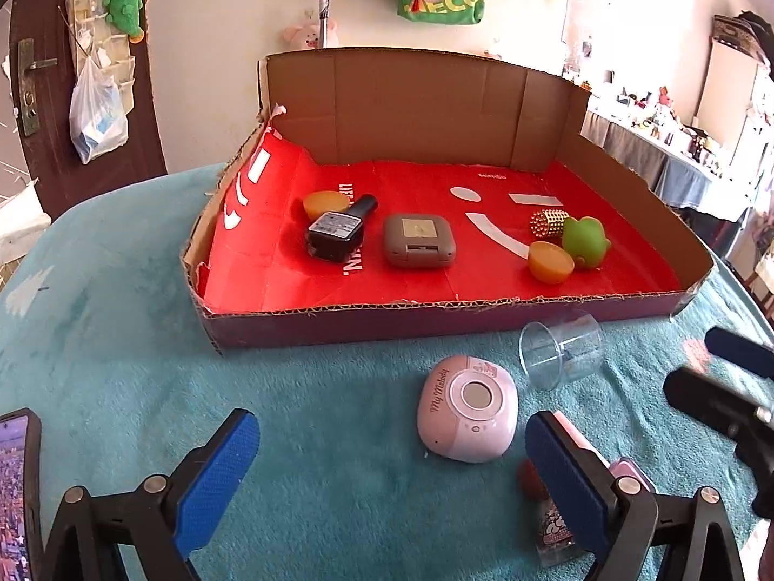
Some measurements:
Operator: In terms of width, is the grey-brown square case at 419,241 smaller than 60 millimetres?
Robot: Yes
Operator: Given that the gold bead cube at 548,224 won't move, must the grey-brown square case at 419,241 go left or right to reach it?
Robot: Right
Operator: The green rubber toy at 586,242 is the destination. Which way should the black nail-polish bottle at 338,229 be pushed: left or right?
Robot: Right
